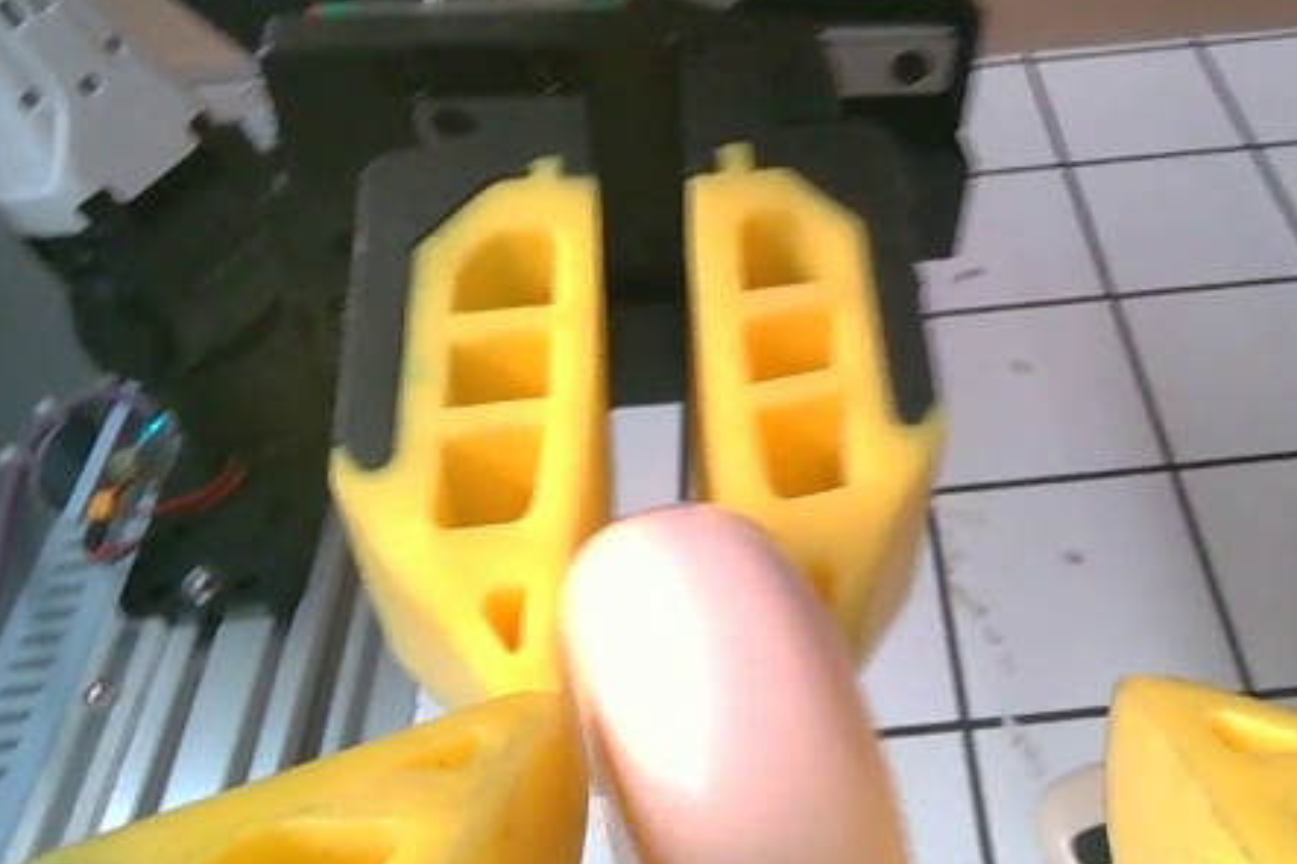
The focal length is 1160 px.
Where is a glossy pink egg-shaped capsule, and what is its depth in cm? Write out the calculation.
Pixel: (730, 762)
Opposite edges: (615, 809), (872, 728)
Size in the image = sqrt((872 - 615)^2 + (809 - 728)^2) = 269 px
True size ≈ 2.0 cm
Distance from the camera = focal length * true size / size in the image = 1160 * 2.0 / 269 = 8.6 cm
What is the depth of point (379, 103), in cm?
14.6
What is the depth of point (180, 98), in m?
0.415
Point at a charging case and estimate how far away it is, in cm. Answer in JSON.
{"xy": [1078, 850], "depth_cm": 34.7}
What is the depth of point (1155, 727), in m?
0.079
